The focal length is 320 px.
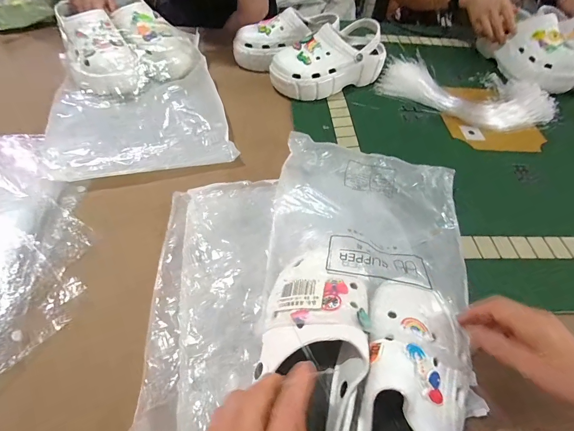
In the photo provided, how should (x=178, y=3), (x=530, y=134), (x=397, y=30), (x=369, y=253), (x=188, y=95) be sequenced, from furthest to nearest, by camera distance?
(x=397, y=30), (x=178, y=3), (x=530, y=134), (x=188, y=95), (x=369, y=253)

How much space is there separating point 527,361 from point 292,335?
0.208 meters

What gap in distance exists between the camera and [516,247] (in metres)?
0.503

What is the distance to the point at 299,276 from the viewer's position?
0.371 metres

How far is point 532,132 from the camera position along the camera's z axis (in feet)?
2.271

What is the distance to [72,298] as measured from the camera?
39.6cm

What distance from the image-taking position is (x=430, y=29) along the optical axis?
103.2 cm

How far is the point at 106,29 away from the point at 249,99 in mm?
329

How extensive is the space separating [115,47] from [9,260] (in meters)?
0.438

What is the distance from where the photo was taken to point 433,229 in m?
0.473

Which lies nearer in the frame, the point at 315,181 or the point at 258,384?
the point at 258,384

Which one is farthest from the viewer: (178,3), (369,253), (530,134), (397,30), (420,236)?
(397,30)

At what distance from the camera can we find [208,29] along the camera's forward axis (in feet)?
3.057

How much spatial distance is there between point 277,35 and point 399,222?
0.503 metres

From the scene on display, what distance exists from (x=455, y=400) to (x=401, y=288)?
0.112 meters

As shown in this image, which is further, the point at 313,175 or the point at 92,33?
the point at 92,33

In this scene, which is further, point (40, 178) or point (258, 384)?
point (40, 178)

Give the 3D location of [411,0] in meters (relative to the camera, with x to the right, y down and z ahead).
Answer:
(0.357, -0.617, 0.915)

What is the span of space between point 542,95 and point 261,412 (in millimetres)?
864

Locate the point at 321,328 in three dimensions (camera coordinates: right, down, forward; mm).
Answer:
(34, 110, 310)

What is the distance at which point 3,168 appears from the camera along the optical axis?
48.1 cm

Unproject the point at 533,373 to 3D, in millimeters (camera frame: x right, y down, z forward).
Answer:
(212, 136, 274)

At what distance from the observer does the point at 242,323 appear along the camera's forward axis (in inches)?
15.63
